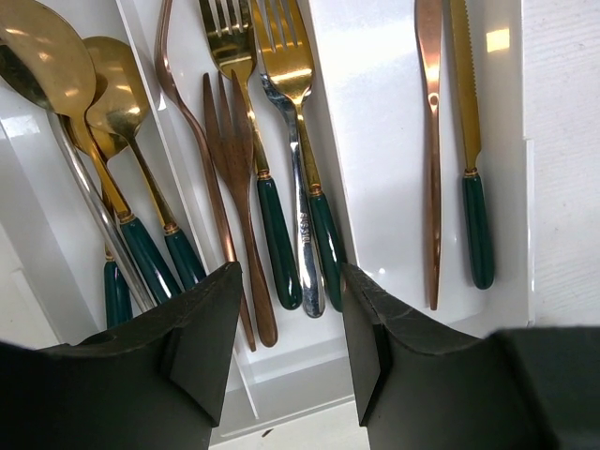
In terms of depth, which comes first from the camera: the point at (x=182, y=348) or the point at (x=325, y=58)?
the point at (x=182, y=348)
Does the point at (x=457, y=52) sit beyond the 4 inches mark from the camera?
yes
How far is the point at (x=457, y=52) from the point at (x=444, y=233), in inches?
4.3 inches
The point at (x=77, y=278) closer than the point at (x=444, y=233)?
yes
